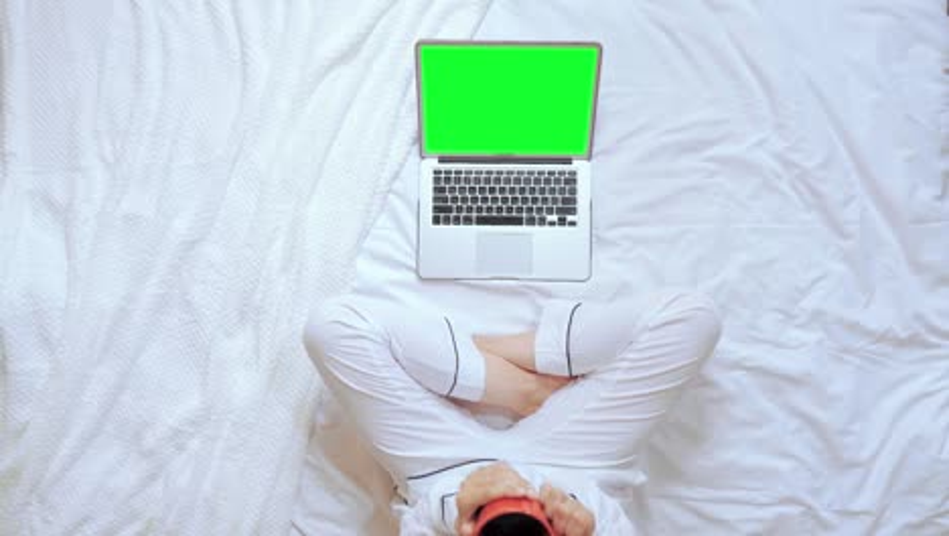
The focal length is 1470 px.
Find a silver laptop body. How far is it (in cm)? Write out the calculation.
Position in the image: (505, 212)
Edge pixels: (418, 212), (591, 212)
Size in pixels = 591 - 418 = 173 px
Physical size: about 33.3 cm
Depth = focal length * physical size / size in pixels = 1470 * 33.3 / 173 = 283.0 cm
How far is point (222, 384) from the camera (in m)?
2.773
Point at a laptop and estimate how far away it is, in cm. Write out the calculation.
Position in the image: (505, 159)
Edge pixels: (503, 277), (507, 43)
Size in pixels = sqrt((507 - 503)^2 + (277 - 43)^2) = 234 px
Physical size: about 45.3 cm
Depth = focal length * physical size / size in pixels = 1470 * 45.3 / 234 = 284.6 cm
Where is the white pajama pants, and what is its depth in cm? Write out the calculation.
Position in the image: (566, 344)
Edge pixels: (331, 388), (696, 372)
Size in pixels = sqrt((696 - 331)^2 + (388 - 372)^2) = 365 px
Physical size: about 66.4 cm
Depth = focal length * physical size / size in pixels = 1470 * 66.4 / 365 = 267.4 cm
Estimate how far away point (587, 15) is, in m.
2.934
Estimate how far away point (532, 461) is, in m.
2.656
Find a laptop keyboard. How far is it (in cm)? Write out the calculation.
Position in the image: (503, 197)
Edge pixels: (432, 195), (574, 197)
Size in pixels = sqrt((574 - 432)^2 + (197 - 195)^2) = 142 px
Physical size: about 27.4 cm
Depth = focal length * physical size / size in pixels = 1470 * 27.4 / 142 = 283.6 cm
